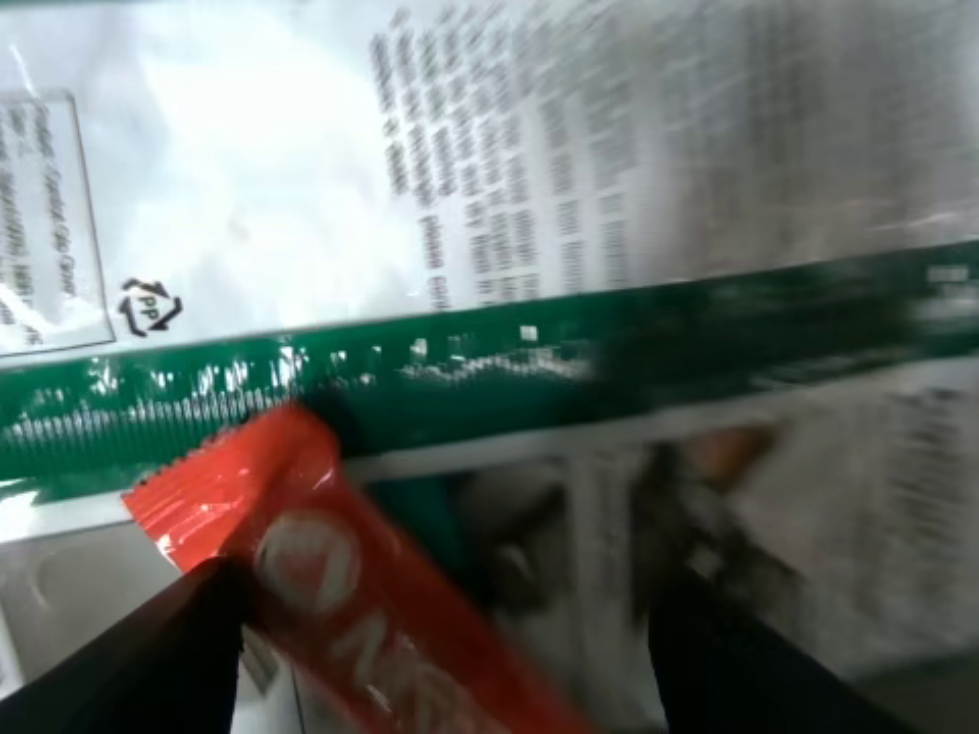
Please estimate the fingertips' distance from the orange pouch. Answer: 1.2 centimeters
